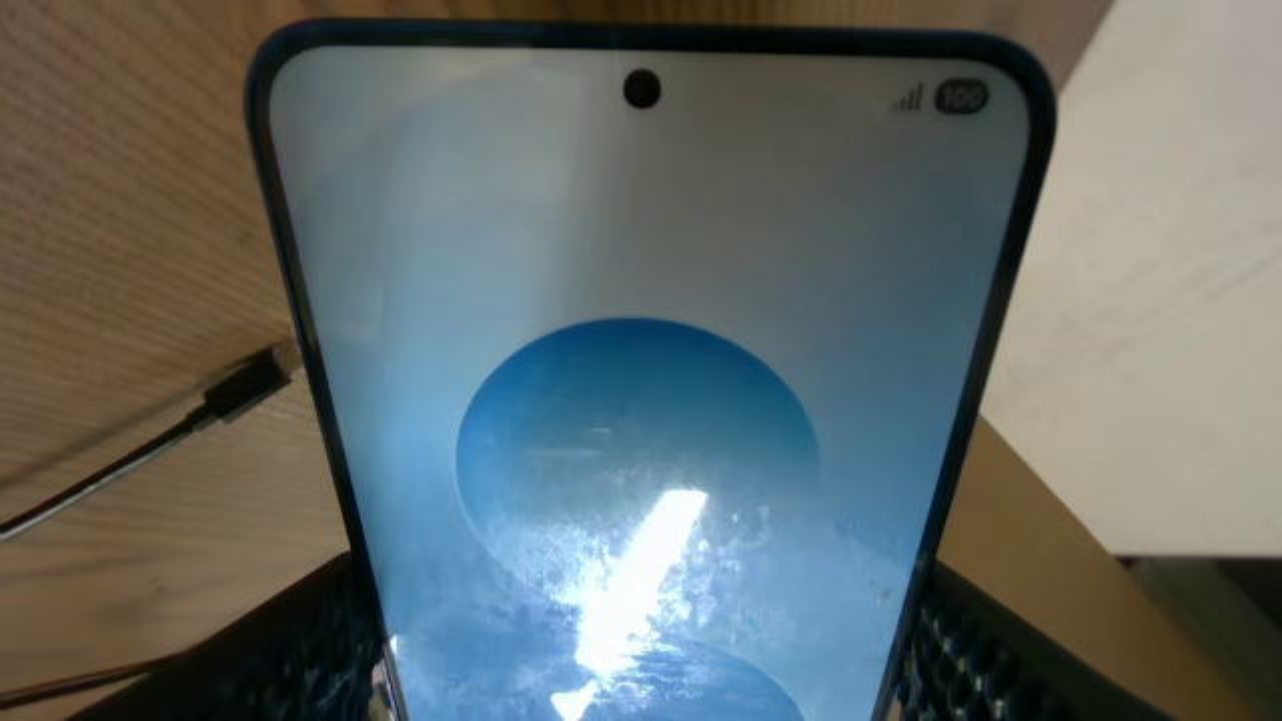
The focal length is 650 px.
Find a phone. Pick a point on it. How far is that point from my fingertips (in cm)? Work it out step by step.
Where the fingertips would meet: at (640, 591), depth ~ 9.5 cm
Phone: at (652, 237), depth ~ 6.7 cm
Ahead = object depth - fingertip depth = 6.7 - 9.5 = -2.8 cm
Right of the fingertips ~ 0.1 cm
Down from the fingertips ~ -4.6 cm
Straight-line distance = sqrt(ahead**2 + right**2 + down**2) = sqrt((-2.8)**2 + 0.1**2 + (-4.6)**2) = 5.4 cm
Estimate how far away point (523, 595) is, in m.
0.088
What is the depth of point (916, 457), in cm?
7.6
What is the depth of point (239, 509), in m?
0.271
